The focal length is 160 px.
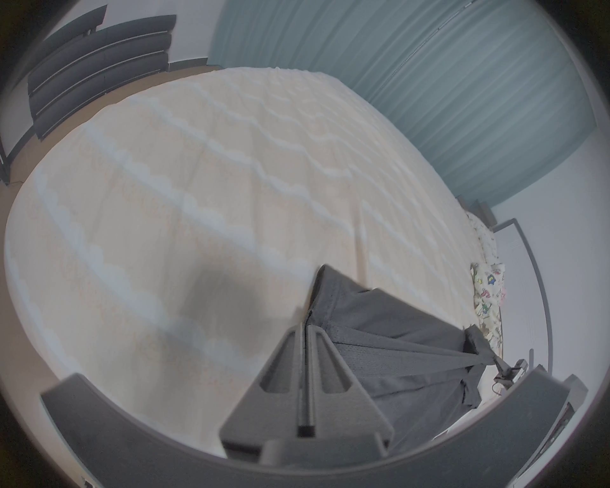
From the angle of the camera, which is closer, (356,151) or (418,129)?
(356,151)

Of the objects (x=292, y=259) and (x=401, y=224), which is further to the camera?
(x=401, y=224)

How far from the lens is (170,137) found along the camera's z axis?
12.4 cm

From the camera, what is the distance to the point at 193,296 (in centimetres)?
9.2

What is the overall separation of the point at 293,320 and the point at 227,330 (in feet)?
0.16

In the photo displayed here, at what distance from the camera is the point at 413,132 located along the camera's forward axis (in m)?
1.07

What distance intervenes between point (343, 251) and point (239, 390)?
151 millimetres

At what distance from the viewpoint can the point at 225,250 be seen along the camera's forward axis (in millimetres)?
115

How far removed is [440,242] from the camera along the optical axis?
1.160 feet

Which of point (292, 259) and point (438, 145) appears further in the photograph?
point (438, 145)

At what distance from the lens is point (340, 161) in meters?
0.24

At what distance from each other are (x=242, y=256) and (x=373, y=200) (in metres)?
0.21

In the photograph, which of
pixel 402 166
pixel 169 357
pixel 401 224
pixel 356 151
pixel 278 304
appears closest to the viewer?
pixel 169 357

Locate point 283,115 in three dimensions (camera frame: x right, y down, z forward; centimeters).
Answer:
(-3.6, -22.2, 24.0)

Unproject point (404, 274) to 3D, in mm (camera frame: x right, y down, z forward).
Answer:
(146, 44, 216)

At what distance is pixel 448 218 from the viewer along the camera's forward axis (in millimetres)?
523

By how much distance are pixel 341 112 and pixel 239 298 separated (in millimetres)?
520

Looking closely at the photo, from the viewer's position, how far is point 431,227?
0.36 metres

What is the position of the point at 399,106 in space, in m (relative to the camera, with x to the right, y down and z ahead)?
(0.759, -1.094, 0.964)

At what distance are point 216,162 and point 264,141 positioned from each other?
0.251 ft

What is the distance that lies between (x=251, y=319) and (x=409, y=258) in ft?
0.81

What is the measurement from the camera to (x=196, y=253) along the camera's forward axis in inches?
4.09

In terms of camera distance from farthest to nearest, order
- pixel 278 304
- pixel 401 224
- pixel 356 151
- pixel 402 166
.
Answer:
pixel 402 166
pixel 356 151
pixel 401 224
pixel 278 304
